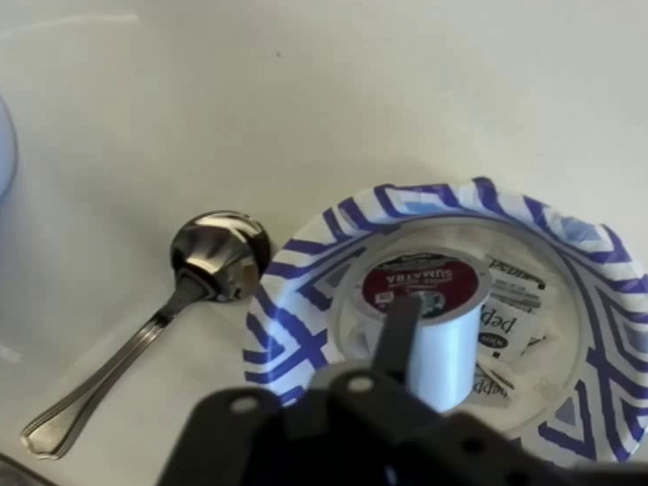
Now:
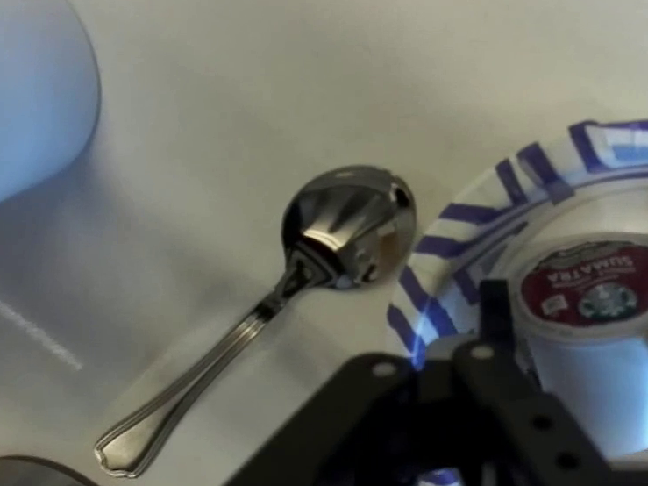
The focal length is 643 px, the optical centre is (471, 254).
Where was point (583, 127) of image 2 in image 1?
[383, 188]
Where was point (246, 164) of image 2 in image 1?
[141, 203]
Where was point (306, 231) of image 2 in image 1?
[188, 259]
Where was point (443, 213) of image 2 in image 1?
[285, 246]
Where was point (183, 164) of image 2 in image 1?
[89, 203]
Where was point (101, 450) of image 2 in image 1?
[27, 437]
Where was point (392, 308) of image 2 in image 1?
[249, 315]
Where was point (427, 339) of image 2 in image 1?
[279, 339]
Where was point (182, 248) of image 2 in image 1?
[91, 269]
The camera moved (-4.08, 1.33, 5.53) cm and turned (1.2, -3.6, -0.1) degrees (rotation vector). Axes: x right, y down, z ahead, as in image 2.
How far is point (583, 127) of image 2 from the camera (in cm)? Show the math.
Match in image 1: (383, 188)
Lens distortion: small
Corrected for the turn = (383, 188) rotated by (-1.2, 3.6, 0.1) degrees = (424, 202)
Parallax in x = 424 − 583 = -159 px
Pixels from centre = 424 − 471 = -47 px
Depth = (focal length × move right − pixels from centre × move ahead) ÷ parallax = (643 × (-4.08) − (-47) × 5.53) ÷ (-159) = (-2623.44 − (-259.91)) ÷ (-159) = -2363.53 ÷ (-159) = 14.9 cm
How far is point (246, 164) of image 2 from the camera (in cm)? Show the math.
Match in image 1: (141, 203)
Lens distortion: small
Corrected for the turn = (141, 203) rotated by (-1.2, 3.6, 0.1) degrees = (191, 217)
Parallax in x = 191 − 246 = -55 px
Pixels from centre = 191 − 471 = -280 px
Depth = (focal length × move right − pixels from centre × move ahead) ÷ parallax = (643 × (-4.08) − (-280) × 5.53) ÷ (-55) = (-2623.44 − (-1548.4)) ÷ (-55) = -1075.04 ÷ (-55) = 19.5 cm
